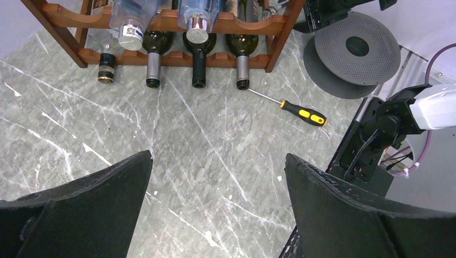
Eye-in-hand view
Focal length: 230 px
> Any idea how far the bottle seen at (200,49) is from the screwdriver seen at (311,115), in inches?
The Euclidean distance from the bottle seen at (200,49) to the screwdriver seen at (311,115) measures 10.8 inches.
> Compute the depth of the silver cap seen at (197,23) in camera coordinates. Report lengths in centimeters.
The camera sees the silver cap seen at (197,23) at a depth of 35.2 centimeters.
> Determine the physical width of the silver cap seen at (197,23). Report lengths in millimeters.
The width of the silver cap seen at (197,23) is 31 millimeters.
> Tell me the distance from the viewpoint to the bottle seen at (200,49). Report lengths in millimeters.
The bottle seen at (200,49) is at a depth of 491 millimeters.
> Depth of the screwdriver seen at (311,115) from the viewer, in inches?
The screwdriver seen at (311,115) appears at a camera distance of 19.3 inches.
